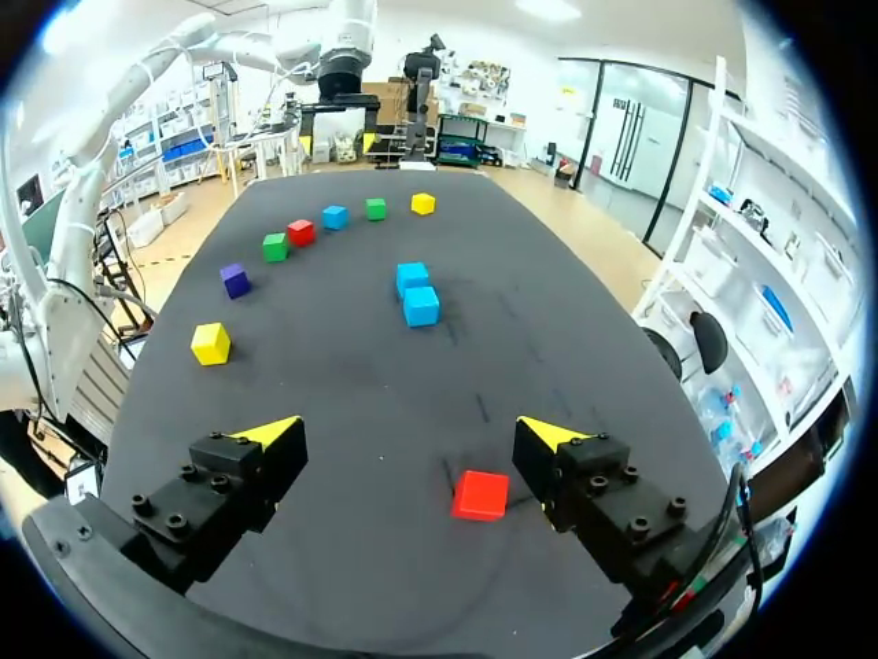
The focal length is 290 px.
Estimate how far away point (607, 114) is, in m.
2.65
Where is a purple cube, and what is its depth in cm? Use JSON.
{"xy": [236, 280], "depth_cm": 30.1}
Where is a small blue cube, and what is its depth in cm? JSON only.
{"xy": [421, 301], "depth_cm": 29.3}
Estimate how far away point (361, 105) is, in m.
0.37
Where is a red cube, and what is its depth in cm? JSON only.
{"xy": [480, 493], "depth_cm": 16.0}
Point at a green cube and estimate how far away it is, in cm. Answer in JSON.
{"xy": [276, 246], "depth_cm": 35.8}
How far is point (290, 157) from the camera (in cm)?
236.0
